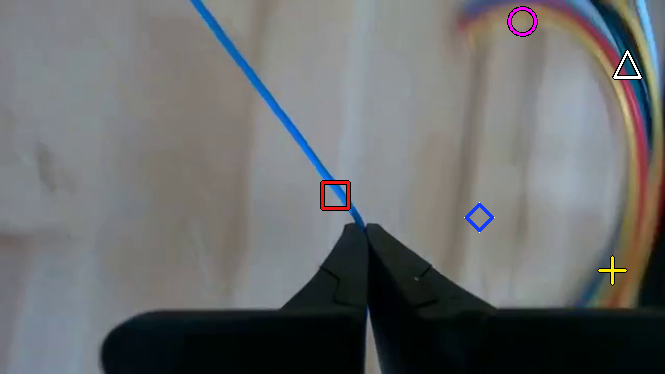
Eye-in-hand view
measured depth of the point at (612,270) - 9.7 inches
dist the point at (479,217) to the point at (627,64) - 6.4 inches
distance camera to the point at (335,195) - 6.0 inches
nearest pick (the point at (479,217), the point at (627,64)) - the point at (479,217)
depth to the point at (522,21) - 7.6 inches
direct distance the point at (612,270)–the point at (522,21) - 7.5 inches
